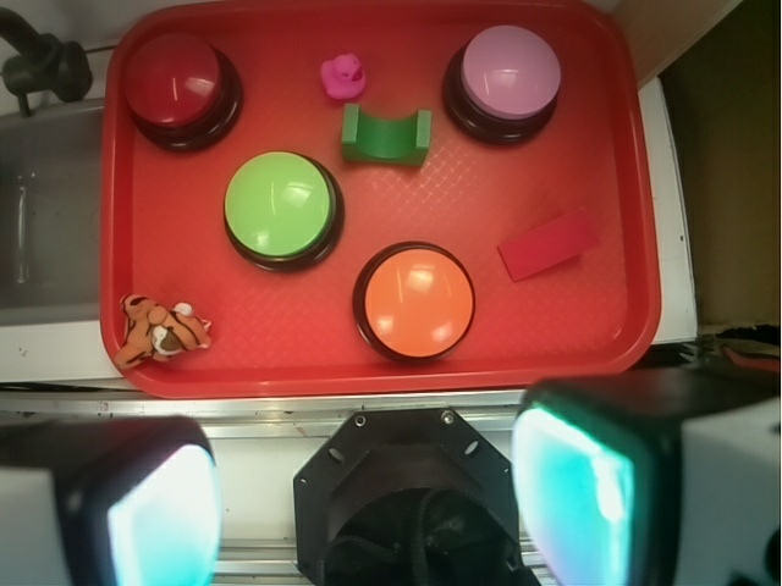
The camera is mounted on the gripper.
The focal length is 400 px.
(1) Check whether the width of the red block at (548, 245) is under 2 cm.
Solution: no
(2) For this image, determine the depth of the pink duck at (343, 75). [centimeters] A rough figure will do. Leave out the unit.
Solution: 28
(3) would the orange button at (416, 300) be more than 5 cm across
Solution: yes
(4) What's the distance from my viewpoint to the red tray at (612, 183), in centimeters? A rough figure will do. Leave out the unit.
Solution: 30
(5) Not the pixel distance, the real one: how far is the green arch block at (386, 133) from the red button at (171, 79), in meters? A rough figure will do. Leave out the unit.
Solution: 0.15
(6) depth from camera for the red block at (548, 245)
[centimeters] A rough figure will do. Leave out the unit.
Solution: 29
